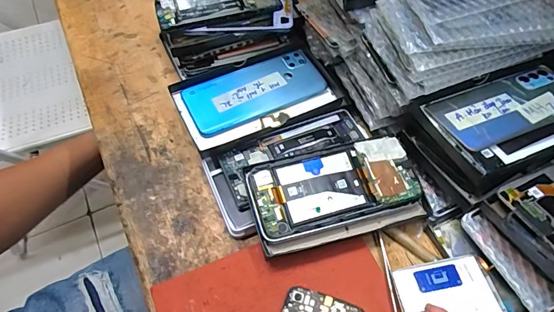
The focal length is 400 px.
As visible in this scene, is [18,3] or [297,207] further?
[18,3]

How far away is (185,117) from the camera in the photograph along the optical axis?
0.447m

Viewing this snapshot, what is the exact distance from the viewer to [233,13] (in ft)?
1.622

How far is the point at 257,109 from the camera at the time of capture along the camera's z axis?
453mm

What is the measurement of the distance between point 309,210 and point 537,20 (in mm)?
270

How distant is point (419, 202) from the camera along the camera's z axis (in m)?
0.402

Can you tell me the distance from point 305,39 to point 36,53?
0.678m

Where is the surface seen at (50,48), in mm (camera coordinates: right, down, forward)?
(-500, -237, 880)

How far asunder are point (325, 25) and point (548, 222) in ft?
0.949

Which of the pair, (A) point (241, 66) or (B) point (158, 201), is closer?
(B) point (158, 201)

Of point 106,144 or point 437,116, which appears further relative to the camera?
point 106,144

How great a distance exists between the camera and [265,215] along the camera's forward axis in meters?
0.374

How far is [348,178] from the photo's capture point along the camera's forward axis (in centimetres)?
39.3

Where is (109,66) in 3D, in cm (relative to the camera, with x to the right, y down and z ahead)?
(-21.2, -11.3, 50.5)

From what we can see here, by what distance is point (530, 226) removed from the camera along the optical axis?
1.061 feet

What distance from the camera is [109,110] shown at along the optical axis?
0.467 meters

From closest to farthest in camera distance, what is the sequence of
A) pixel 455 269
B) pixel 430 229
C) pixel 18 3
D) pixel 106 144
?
pixel 455 269 → pixel 430 229 → pixel 106 144 → pixel 18 3

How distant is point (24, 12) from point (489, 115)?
1.730 m

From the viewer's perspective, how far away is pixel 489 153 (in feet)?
1.160

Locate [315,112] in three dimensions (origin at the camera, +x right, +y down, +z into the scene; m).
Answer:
(0.043, -0.050, 0.453)

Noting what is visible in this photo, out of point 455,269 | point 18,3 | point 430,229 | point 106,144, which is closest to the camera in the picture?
point 455,269

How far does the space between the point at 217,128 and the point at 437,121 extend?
228 mm

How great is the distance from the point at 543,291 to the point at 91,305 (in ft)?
1.390
